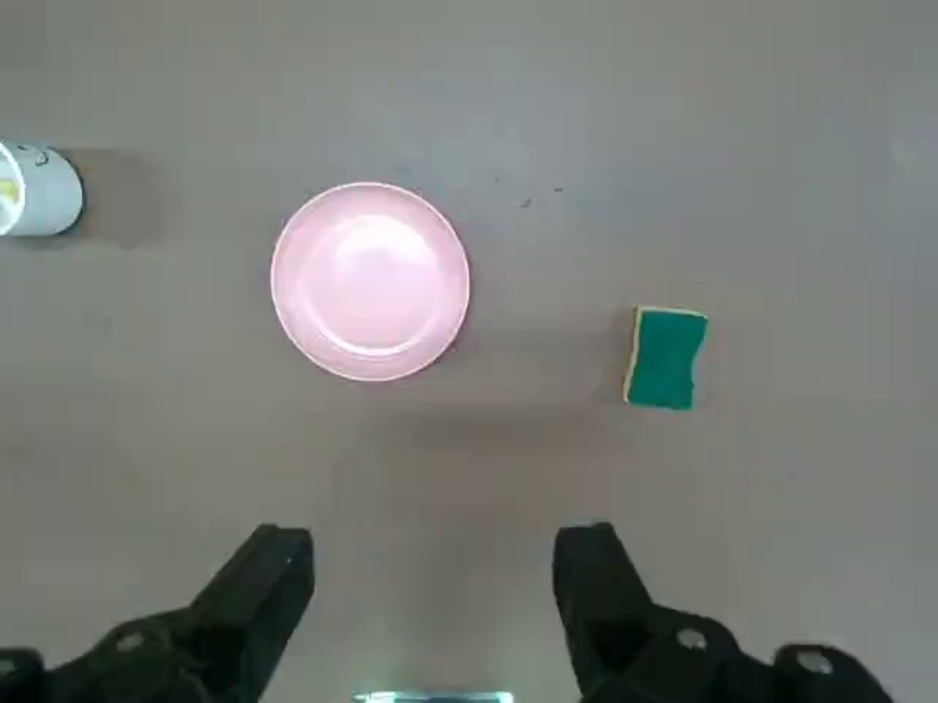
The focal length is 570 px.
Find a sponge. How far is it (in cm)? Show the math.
Location: (669, 333)
Endpoints: (656, 406), (673, 308)
Apparent span = √((673 − 656)² + (406 − 308)²) = 99 px
Real span ≈ 10.3 cm
Depth = focal length × real span ÷ apparent span = 570 × 10.3 ÷ 99 = 59.3 cm
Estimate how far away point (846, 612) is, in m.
0.668
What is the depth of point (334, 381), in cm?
61.3
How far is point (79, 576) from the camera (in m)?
0.663
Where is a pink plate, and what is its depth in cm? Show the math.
Location: (370, 270)
Endpoints: (271, 281), (469, 281)
Apparent span = 469 − 271 = 198 px
Real span ≈ 19.9 cm
Depth = focal length × real span ÷ apparent span = 570 × 19.9 ÷ 198 = 57.3 cm
